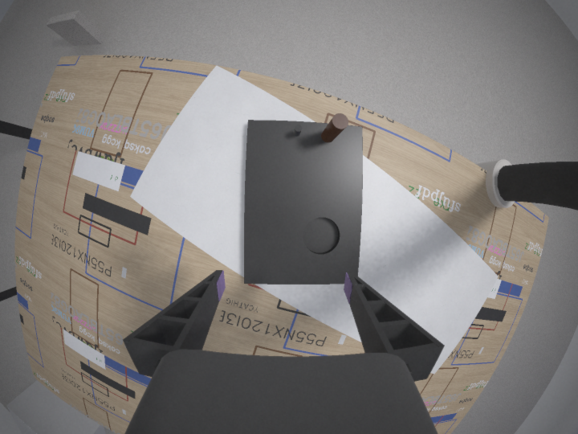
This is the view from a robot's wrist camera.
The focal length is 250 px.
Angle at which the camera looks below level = 85°
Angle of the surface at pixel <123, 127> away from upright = 90°
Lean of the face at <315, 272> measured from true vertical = 90°
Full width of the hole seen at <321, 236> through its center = 2 in
